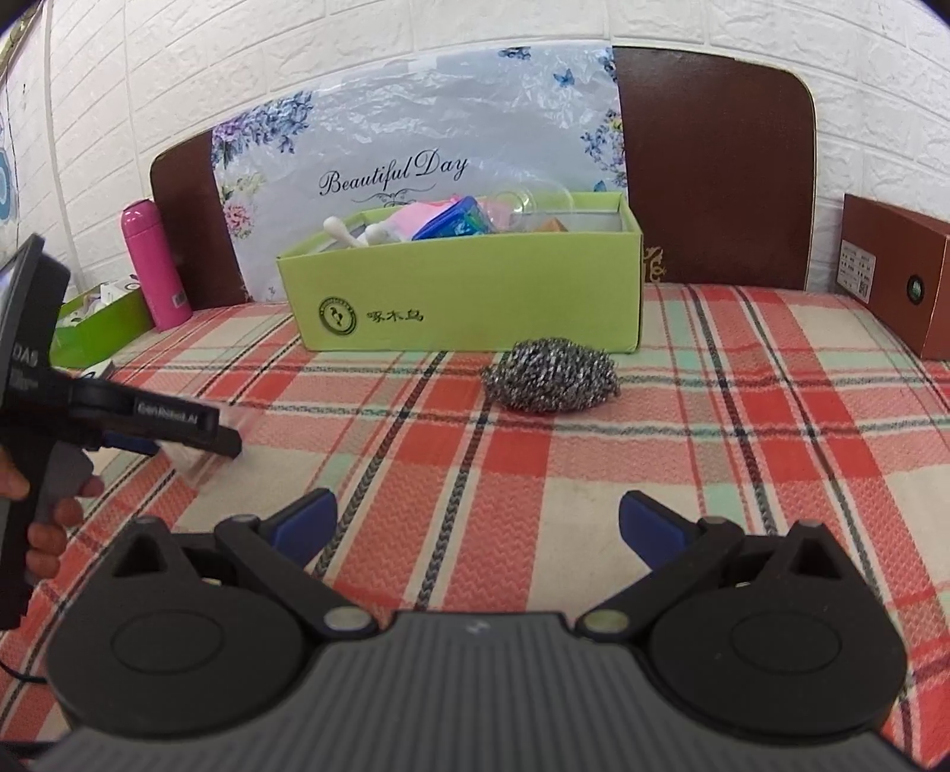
Prompt: Planning a pinch grasp on the steel wool scourer: how wide is it, in cm?
Response: 4.3 cm

Prompt: Measure longest side of the steel wool scourer. (in cm)
Response: around 7.9 cm

Prompt: Please estimate how far the steel wool scourer @ (553, 377) lies from the lime-green box @ (475, 303). (in cm)
Response: My estimate is 9.5 cm.

Prompt: Which has the lower depth value, the steel wool scourer or the lime-green box?
Response: The closer one is the steel wool scourer.

